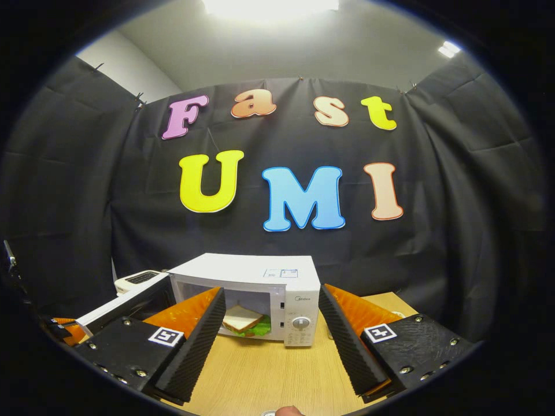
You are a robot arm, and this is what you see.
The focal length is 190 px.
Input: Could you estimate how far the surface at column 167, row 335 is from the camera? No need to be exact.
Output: About 6 cm.
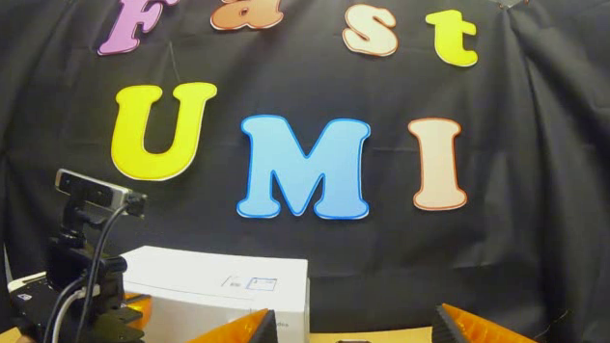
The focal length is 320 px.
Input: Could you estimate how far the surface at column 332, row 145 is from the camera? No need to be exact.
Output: About 82 cm.
